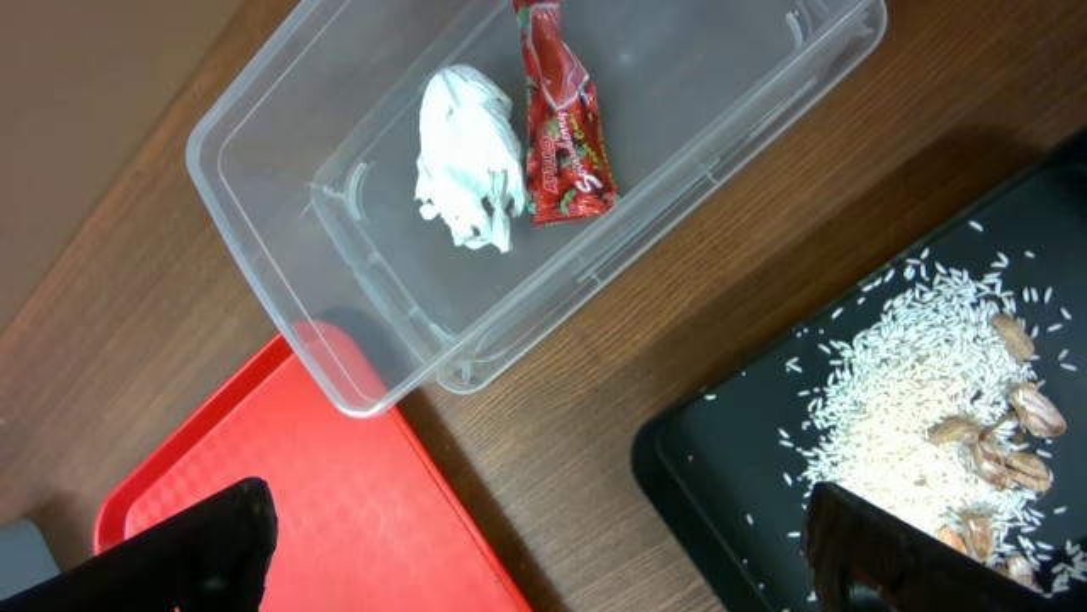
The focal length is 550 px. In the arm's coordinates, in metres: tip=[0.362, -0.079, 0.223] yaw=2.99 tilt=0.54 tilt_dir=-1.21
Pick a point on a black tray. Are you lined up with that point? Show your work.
Black tray: pixel (710, 458)
Going straight down, the gripper lands at: (653, 378)
Error right in the picture: about 0.032 m
Error up in the picture: about -0.044 m
Picture right, in the arm's axes = (cos(yaw), sin(yaw)) = (cos(2.99), sin(2.99)) = (-0.989, 0.151)
Picture up, in the arm's axes = (-sin(yaw), cos(yaw)) = (-0.151, -0.989)
Move = error right * picture right + error up * picture up = 0.032 * (-0.989, 0.151) + (-0.044) * (-0.151, -0.989) = (-0.025, 0.048) m
Goal = tip + move = (0.362, -0.079) + (-0.025, 0.048) = (0.337, -0.031) m
Length of the move = sqrt((-0.025)^2 + 0.048^2) = 0.054 m
Lined up (within 0.02 m)? 0.054 >= 0.02, so no
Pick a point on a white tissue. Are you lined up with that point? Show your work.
White tissue: pixel (469, 158)
Going straight down, the gripper lands at: (653, 378)
Error right in the picture: about -0.102 m
Error up in the picture: about 0.126 m
Picture right, in the arm's axes = (cos(yaw), sin(yaw)) = (cos(2.99), sin(2.99)) = (-0.989, 0.151)
Picture up, in the arm's axes = (-sin(yaw), cos(yaw)) = (-0.151, -0.989)
Move = error right * picture right + error up * picture up = -0.102 * (-0.989, 0.151) + 0.126 * (-0.151, -0.989) = (0.082, -0.140) m
Goal = tip + move = (0.362, -0.079) + (0.082, -0.140) = (0.444, -0.219) m
Length of the move = sqrt(0.082^2 + (-0.140)^2) = 0.162 m
Lined up (within 0.02 m)? 0.162 >= 0.02, so no
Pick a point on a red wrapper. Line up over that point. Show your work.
Red wrapper: pixel (571, 184)
Going straight down, the gripper lands at: (653, 378)
Error right in the picture: about -0.044 m
Error up in the picture: about 0.109 m
Picture right, in the arm's axes = (cos(yaw), sin(yaw)) = (cos(2.99), sin(2.99)) = (-0.989, 0.151)
Picture up, in the arm's axes = (-sin(yaw), cos(yaw)) = (-0.151, -0.989)
Move = error right * picture right + error up * picture up = -0.044 * (-0.989, 0.151) + 0.109 * (-0.151, -0.989) = (0.027, -0.114) m
Goal = tip + move = (0.362, -0.079) + (0.027, -0.114) = (0.389, -0.193) m
Length of the move = sqrt(0.027^2 + (-0.114)^2) = 0.117 m
Lined up before the move (within 0.02 m)? 0.117 >= 0.02, so no
